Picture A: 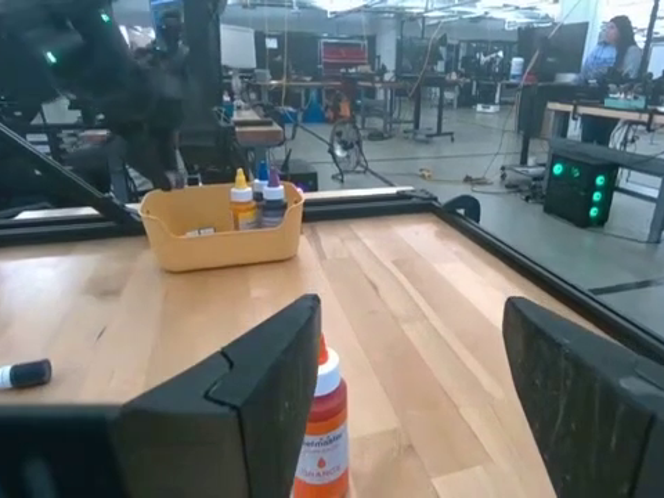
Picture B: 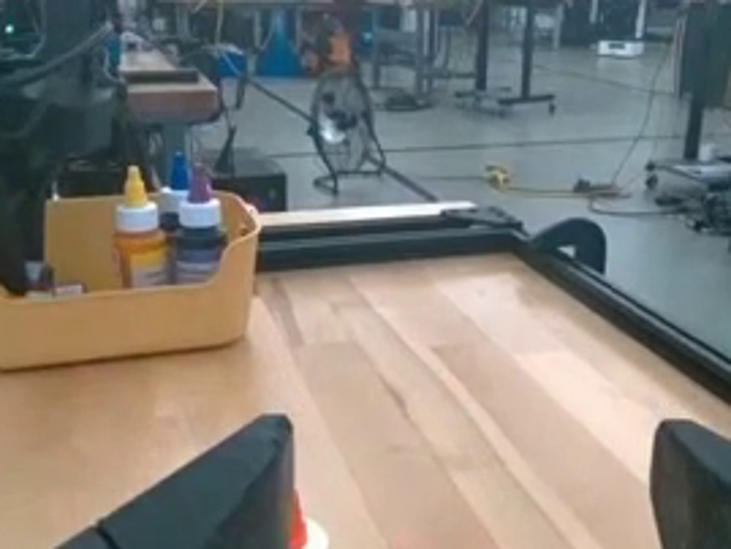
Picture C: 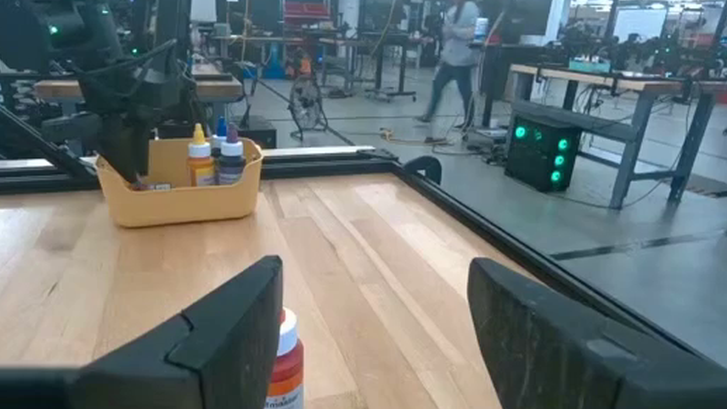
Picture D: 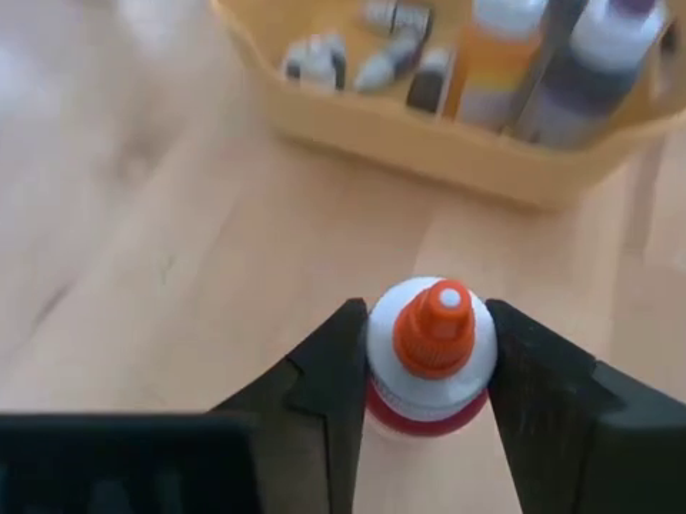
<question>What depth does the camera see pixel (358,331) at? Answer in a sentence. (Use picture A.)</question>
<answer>From the look of it, pixel (358,331) is 17.5 in from the camera.</answer>
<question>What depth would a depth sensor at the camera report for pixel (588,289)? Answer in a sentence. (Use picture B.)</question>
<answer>The depth of pixel (588,289) is 27.5 in.</answer>
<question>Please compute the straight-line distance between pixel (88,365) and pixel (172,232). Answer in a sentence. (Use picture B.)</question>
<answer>The direct distance between pixel (88,365) and pixel (172,232) works out to 4.1 in.</answer>
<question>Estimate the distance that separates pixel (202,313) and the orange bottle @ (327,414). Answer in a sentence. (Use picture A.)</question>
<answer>The distance from pixel (202,313) to the orange bottle @ (327,414) is 11.1 in.</answer>
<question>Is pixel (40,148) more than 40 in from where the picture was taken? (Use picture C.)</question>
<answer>No</answer>
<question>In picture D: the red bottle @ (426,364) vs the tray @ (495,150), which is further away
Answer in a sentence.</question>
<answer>Ranking the red bottle @ (426,364) and the tray @ (495,150) by depth, the farther comes out as the tray.</answer>
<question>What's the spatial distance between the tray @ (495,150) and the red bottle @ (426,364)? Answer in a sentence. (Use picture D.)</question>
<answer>The vector from the tray @ (495,150) to the red bottle @ (426,364) has a length of 5.2 in.</answer>
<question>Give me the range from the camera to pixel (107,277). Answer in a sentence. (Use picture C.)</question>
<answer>Pixel (107,277) sits 17.2 in from the camera.</answer>
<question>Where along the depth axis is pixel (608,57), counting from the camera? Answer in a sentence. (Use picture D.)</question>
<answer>Seen from the camera, pixel (608,57) lies at a depth of 6.2 in.</answer>
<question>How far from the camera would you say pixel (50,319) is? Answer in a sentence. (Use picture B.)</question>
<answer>Pixel (50,319) is at a depth of 21.8 in.</answer>
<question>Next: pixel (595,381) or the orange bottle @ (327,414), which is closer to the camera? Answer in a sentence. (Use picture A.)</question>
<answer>Looking at pixel (595,381) and the orange bottle @ (327,414), the camera sits closer to pixel (595,381).</answer>
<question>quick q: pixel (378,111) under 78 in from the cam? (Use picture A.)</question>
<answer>No</answer>
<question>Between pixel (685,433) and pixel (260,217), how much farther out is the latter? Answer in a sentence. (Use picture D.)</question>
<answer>Along the depth axis, pixel (260,217) lies beyond pixel (685,433) by 7.4 in.</answer>
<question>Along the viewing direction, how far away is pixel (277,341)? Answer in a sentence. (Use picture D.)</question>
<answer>Pixel (277,341) has a depth from the camera of 7.8 in.</answer>
